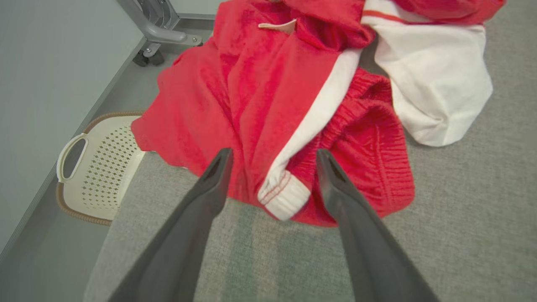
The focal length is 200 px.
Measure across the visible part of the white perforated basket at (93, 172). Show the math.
True size ~ 24.7 cm
Opposite edges: (73, 215), (122, 112)
Apparent size = sqrt((122 - 73)**2 + (215 - 112)**2) = 114 px
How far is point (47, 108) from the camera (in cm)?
48.5
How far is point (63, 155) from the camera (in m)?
0.440
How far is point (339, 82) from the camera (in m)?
0.119
